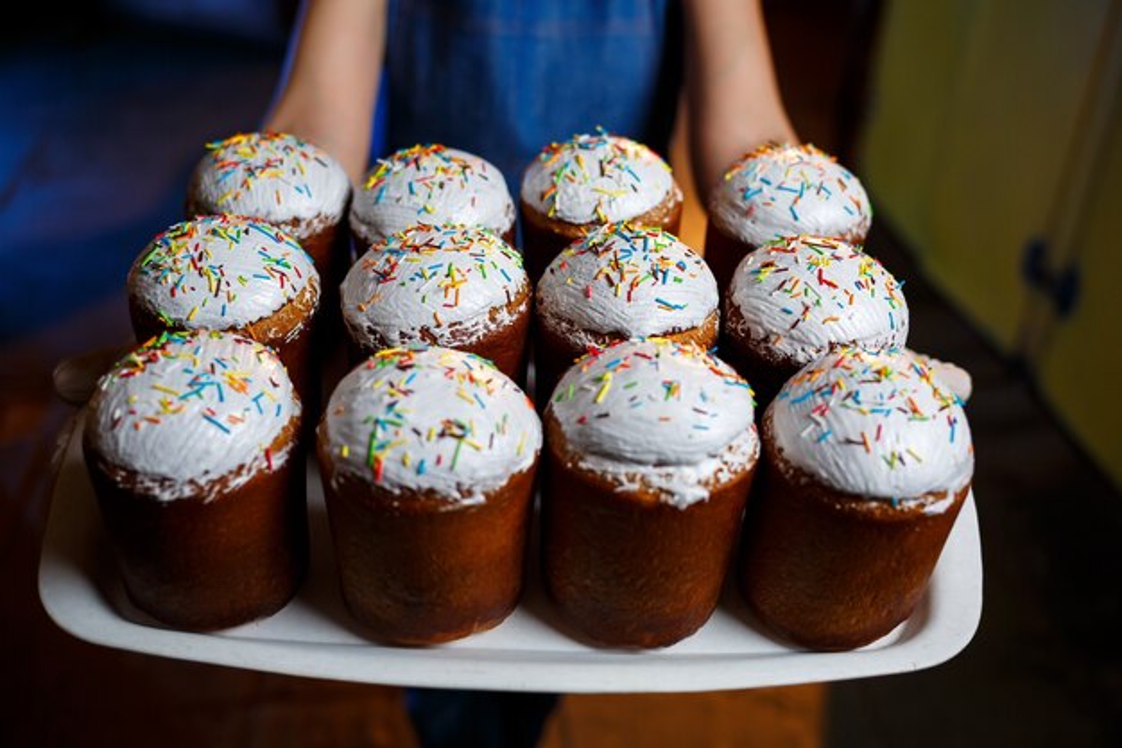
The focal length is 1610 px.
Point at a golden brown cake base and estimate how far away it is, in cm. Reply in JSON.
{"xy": [834, 556], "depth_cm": 68.2}
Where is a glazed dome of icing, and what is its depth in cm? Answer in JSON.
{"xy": [431, 424], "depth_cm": 65.3}
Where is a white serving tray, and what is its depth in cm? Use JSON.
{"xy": [499, 650], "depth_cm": 69.4}
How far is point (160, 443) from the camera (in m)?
0.651
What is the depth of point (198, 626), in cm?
69.4
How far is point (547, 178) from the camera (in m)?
0.835
